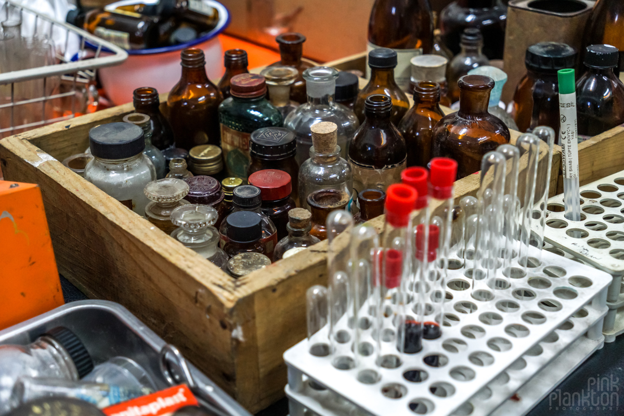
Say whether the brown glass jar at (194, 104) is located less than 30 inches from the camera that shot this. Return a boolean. False
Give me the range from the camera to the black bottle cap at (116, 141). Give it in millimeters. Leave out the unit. 820
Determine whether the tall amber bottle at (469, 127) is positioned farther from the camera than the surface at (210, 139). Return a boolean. False
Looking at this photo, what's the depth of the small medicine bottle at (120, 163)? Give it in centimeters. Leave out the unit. 83.7
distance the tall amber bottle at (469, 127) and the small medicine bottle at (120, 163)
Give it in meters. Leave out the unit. 0.305
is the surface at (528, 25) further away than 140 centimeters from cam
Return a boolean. False
